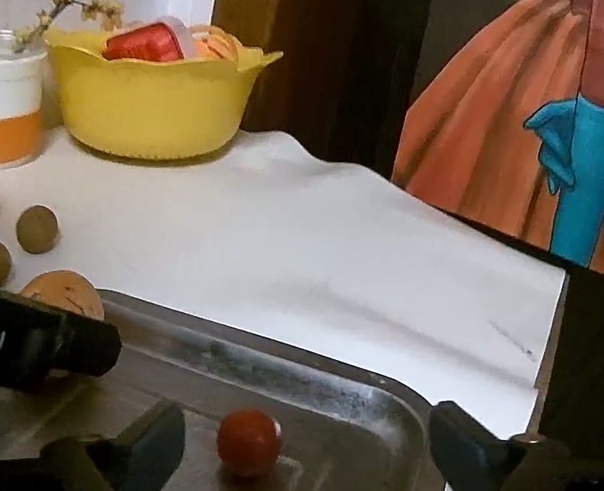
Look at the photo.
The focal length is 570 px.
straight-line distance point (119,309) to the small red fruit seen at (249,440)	10.7cm
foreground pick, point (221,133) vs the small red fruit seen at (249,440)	the small red fruit seen at (249,440)
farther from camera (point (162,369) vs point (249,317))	point (249,317)
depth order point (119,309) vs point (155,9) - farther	point (155,9)
